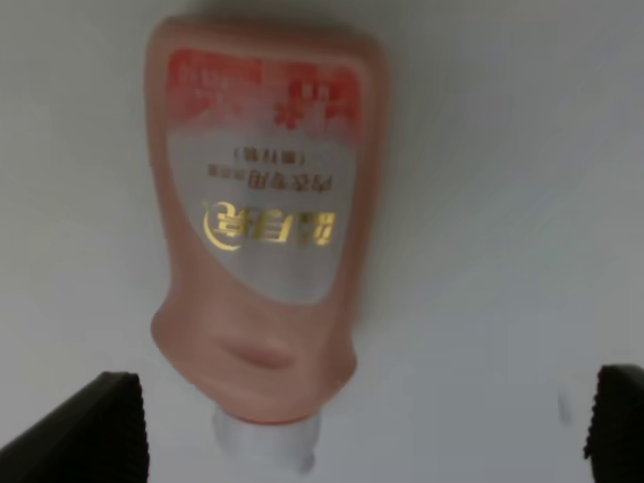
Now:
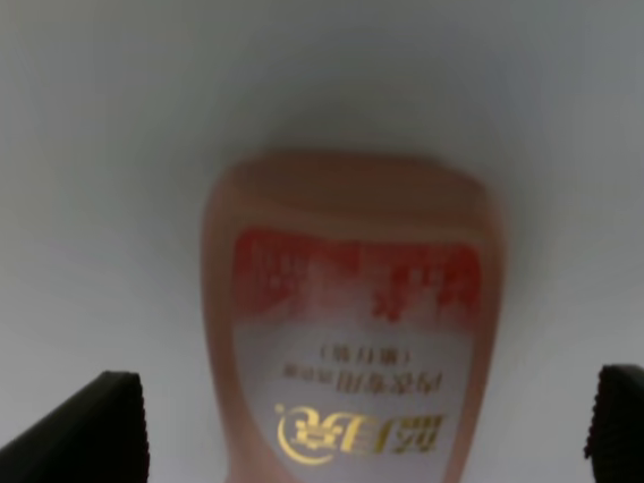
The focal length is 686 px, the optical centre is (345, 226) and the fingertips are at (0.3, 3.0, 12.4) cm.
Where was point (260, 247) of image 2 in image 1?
[186, 66]
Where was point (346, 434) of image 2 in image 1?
[257, 225]
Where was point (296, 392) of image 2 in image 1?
[217, 189]
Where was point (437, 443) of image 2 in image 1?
[331, 239]
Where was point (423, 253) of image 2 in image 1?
[312, 71]
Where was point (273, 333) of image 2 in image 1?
[198, 138]
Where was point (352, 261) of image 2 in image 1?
[256, 75]
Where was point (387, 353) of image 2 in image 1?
[287, 155]
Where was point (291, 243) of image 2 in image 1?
[209, 60]
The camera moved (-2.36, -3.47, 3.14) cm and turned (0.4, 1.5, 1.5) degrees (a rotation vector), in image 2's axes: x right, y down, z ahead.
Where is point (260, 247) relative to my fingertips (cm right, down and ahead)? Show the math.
Match in image 1: (186, 66)
Lens distortion: small
Without the rotation = (186, 66) rotated by (-0.4, -1.5, -1.5) degrees = (163, 74)
Parallax in y = 74 - 247 = -173 px
Pixels from centre = 74 - 226 = -152 px
Depth = (focal length * move down - pixels from centre * move ahead) / parallax = (686 * (-3.47) - (-152) * 3.14) / (-173) = (-2380.42 - (-477.28)) / (-173) = -1903.14 / (-173) = 11.0 cm
Right of the camera = (x - centre x) * depth / focal length = (260 - 345) * 11.0 / 686 = -1.4 cm
Down from the camera = (y - centre y) * depth / focal length = (247 - 226) * 11.0 / 686 = 0.3 cm
From the fingertips = (right, down, depth) - fingertips = (-1.4, 0.3, 11.0) - (0.3, 3.0, 12.4) = (-1.7, -2.7, -1.4) cm
Between the fingers? no
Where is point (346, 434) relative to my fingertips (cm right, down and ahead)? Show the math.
Match in image 1: (257, 225)
Lens distortion: small
Without the rotation = (257, 225) rotated by (-0.4, -1.5, -1.5) degrees = (239, 232)
Parallax in y = 232 - 434 = -202 px
Pixels from centre = 232 - 226 = 6 px
Depth = (focal length * move down - pixels from centre * move ahead) / parallax = (686 * (-3.47) - 6 * 3.14) / (-202) = (-2380.42 - 18.84) / (-202) = -2399.26 / (-202) = 11.9 cm
Right of the camera = (x - centre x) * depth / focal length = (346 - 345) * 11.9 / 686 = 0.0 cm
Down from the camera = (y - centre y) * depth / focal length = (434 - 226) * 11.9 / 686 = 3.6 cm
From the fingertips = (right, down, depth) - fingertips = (0.0, 3.6, 11.9) - (0.3, 3.0, 12.4) = (-0.3, 0.6, -0.5) cm
Between the fingers? yes
